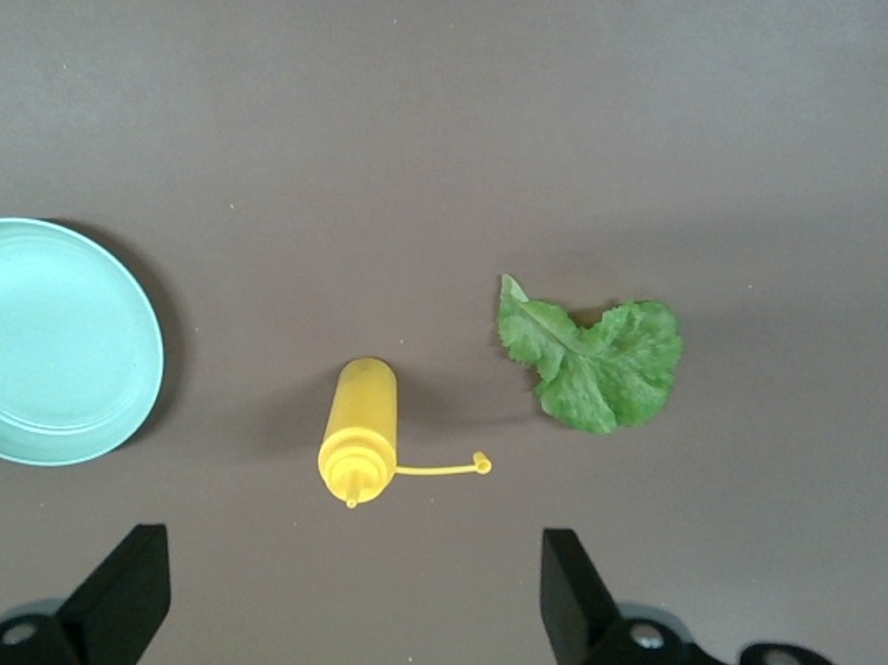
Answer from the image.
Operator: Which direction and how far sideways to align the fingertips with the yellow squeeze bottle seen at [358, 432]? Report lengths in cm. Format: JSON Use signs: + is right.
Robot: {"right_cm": -1.4}
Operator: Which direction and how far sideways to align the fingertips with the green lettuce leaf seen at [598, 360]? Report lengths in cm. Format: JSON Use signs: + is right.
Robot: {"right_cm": 16.9}
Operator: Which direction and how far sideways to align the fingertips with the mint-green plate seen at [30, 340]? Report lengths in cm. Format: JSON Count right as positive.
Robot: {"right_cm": -28.0}
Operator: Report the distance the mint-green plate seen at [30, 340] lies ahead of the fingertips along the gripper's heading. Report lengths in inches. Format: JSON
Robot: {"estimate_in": 13.3}
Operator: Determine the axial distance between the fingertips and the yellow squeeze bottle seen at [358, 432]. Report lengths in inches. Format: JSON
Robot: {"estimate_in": 8.5}
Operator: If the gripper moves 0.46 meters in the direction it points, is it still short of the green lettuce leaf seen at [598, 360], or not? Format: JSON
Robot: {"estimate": false}
